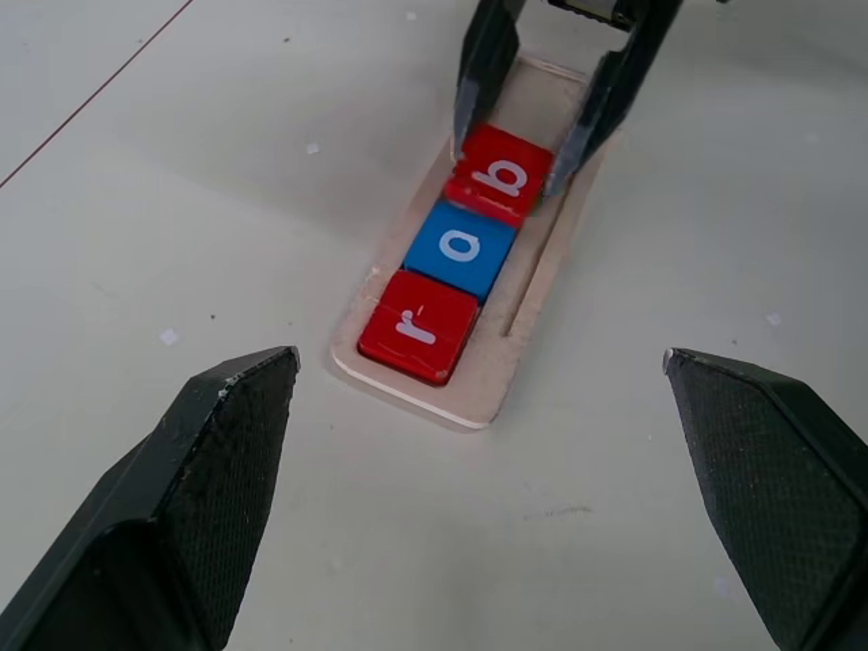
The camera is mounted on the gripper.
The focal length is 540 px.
Q: Toward the pale wooden tray at (540, 101), does the blue block at (459, 247) need to move up or down in the image?
A: Up.
Q: Considering the gripper fingers open to 3 inches, is the blue block at (459, 247) too wide to fit between them? Reply YES or NO.
A: NO.
